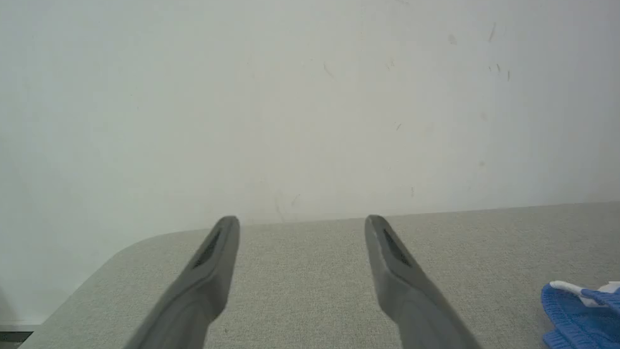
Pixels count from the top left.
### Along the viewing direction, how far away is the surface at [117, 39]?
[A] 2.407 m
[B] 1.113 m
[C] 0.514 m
[C]

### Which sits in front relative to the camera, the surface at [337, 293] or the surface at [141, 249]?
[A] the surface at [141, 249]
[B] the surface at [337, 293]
[B]

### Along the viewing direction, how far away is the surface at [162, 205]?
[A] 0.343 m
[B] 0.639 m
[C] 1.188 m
[B]

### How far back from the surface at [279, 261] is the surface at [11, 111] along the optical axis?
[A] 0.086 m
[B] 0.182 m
[B]

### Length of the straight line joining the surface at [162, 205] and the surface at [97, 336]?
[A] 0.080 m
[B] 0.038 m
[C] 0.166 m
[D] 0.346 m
[D]

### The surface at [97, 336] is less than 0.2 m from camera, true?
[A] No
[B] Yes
[A]

